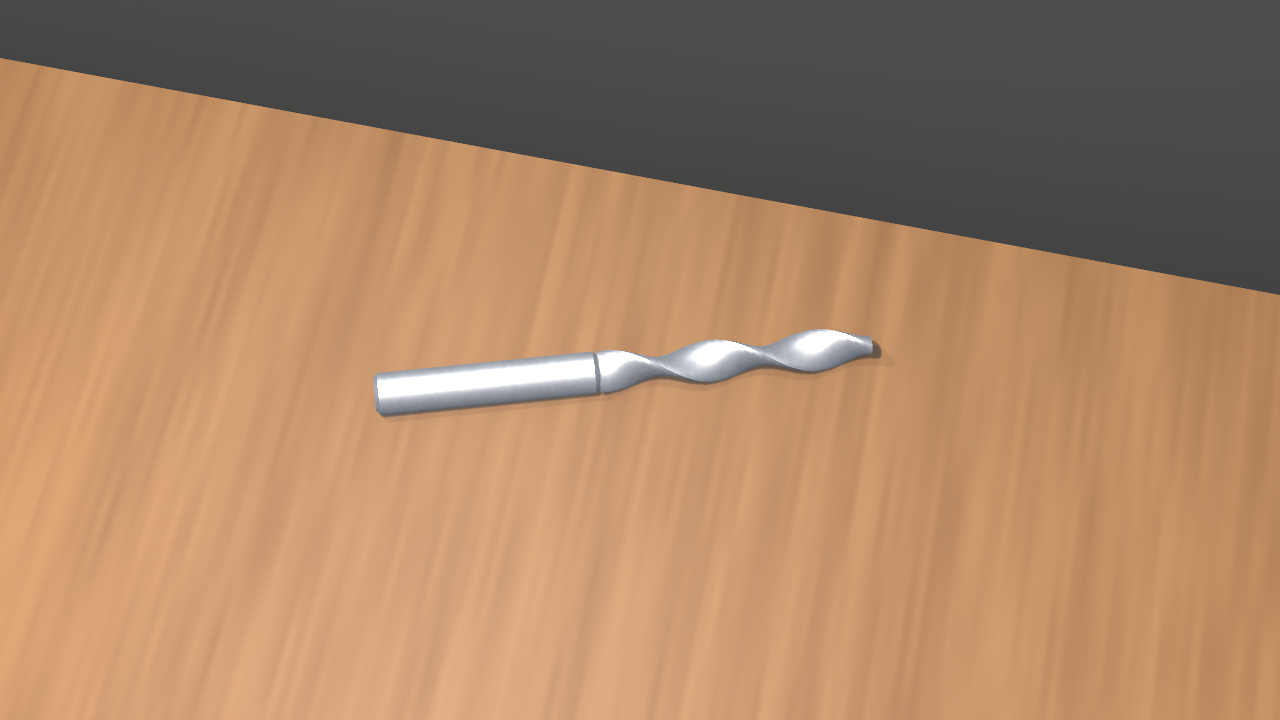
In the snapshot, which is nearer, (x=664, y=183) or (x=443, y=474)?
(x=443, y=474)

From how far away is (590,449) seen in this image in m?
0.53

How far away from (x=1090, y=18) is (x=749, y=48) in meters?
0.06

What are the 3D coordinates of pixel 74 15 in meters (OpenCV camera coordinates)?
(-0.095, -0.058, 0.569)

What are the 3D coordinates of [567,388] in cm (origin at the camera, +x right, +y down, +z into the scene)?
(-1.1, 0.4, 53.3)

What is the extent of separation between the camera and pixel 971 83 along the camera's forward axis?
1.725ft

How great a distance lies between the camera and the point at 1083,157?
0.53 metres

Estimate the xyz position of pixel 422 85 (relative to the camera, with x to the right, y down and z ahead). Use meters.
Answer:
(-0.036, -0.045, 0.560)

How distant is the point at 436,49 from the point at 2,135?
0.257 feet

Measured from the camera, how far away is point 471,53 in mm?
550

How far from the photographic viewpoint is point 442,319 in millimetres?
547

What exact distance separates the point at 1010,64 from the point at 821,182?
4.6 cm

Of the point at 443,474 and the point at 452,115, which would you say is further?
the point at 452,115

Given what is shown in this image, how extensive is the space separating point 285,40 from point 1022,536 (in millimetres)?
147

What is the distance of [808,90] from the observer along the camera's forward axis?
537 mm

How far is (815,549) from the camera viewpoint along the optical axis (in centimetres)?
51.9

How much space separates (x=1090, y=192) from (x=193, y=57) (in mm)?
152

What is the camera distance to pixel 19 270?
555 mm

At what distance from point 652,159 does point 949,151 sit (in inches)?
2.02

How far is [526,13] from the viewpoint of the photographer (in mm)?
539
